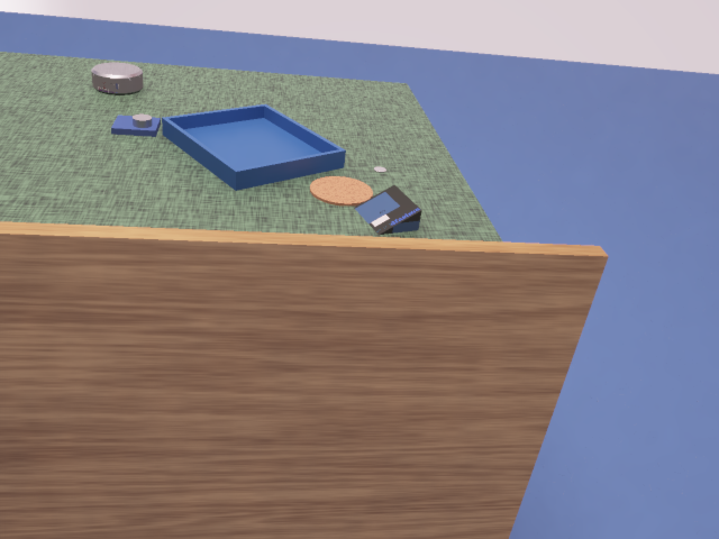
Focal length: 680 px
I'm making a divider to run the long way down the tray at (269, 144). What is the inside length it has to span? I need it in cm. 21 cm
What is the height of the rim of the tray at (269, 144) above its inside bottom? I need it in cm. 2 cm
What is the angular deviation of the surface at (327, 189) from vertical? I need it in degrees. 90°
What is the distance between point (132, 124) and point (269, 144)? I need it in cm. 21 cm
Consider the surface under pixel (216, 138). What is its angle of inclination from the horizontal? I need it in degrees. 0°
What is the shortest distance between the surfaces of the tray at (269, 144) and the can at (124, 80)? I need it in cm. 19 cm
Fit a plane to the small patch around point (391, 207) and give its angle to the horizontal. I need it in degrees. 27°
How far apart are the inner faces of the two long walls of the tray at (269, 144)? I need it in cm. 17 cm
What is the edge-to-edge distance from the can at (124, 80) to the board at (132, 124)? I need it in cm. 12 cm
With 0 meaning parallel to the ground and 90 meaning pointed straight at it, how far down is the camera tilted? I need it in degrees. 31°
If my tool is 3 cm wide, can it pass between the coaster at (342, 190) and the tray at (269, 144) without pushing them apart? no
